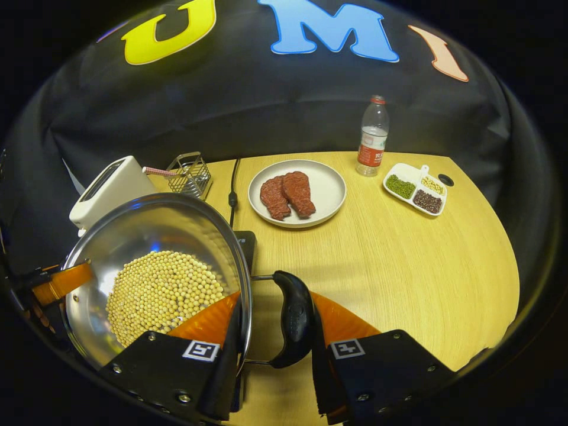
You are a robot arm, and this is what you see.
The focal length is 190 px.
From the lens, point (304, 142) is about 51.9 cm away.
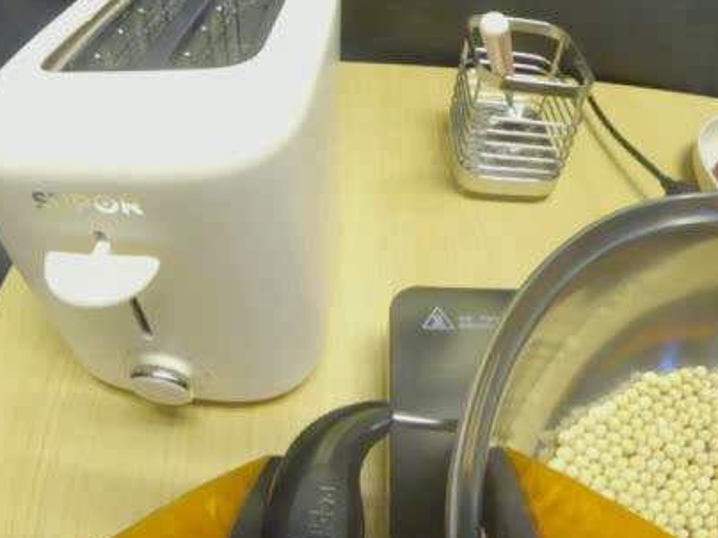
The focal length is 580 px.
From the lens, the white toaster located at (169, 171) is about 15.9 cm away.
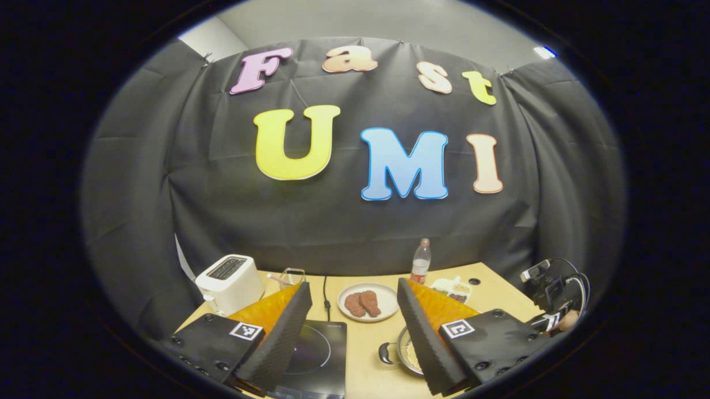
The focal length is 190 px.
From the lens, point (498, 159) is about 70.1 cm away.
